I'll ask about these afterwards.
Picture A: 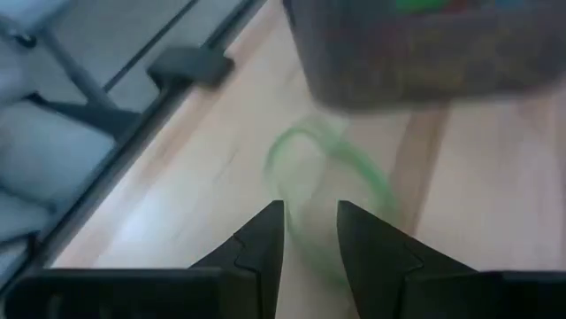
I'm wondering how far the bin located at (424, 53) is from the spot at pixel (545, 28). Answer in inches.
~1.6 inches

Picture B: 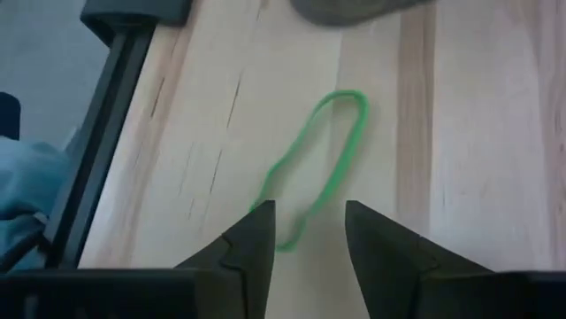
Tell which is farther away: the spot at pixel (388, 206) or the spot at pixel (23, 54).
The spot at pixel (23, 54)

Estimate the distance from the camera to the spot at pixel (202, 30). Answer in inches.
~5.7 inches

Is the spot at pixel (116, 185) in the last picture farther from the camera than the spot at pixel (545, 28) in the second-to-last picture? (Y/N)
Y

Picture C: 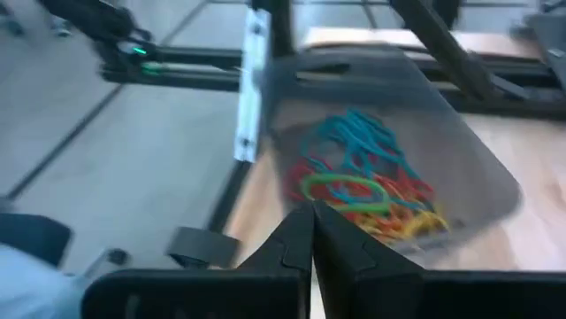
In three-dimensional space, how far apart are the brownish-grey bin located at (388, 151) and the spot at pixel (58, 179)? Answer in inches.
~66.8 inches

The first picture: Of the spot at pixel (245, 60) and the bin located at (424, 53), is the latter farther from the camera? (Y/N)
N

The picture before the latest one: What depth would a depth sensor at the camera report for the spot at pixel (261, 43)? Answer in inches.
~5.5 inches

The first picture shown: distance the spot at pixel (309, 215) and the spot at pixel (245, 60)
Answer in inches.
~4.2 inches

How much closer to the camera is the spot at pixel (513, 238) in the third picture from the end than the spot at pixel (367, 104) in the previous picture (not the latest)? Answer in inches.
1.2 inches

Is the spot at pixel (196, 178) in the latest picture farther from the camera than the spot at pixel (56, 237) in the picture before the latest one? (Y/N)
Y

